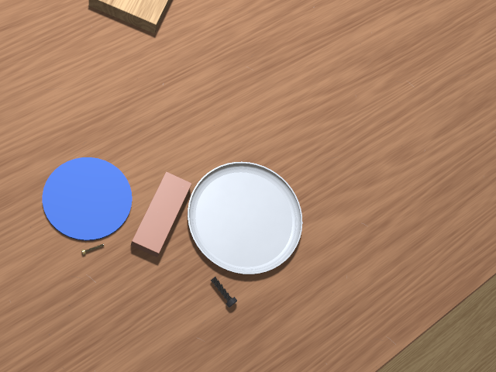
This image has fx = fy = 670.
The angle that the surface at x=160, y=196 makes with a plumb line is 90°.
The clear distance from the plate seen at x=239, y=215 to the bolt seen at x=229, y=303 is 1.1 centimeters.
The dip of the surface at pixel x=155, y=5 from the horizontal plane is 0°.
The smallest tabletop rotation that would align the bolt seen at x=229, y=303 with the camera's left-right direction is 50°.
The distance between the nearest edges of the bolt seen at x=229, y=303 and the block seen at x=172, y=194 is 6.3 centimeters.
